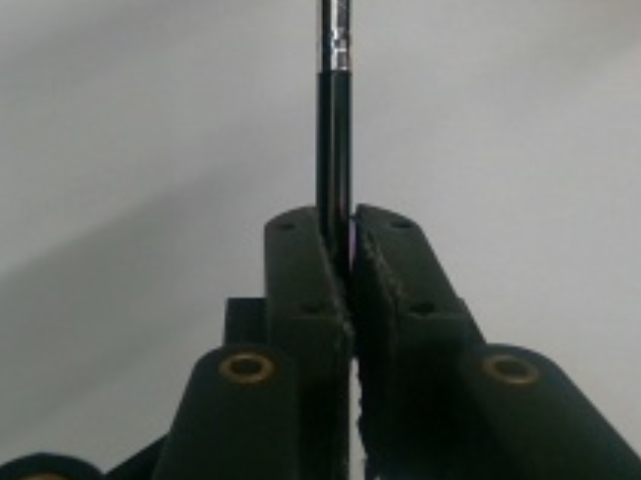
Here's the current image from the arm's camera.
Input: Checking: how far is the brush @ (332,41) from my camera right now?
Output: 9.5 centimetres from the camera.
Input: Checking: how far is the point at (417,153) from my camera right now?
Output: 19.1 centimetres from the camera.
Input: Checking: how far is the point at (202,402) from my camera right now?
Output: 6.7 centimetres from the camera.
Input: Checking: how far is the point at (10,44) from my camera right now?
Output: 16.4 centimetres from the camera.
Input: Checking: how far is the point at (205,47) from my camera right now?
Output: 18.0 centimetres from the camera.
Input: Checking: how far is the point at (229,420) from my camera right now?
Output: 6.4 centimetres from the camera.
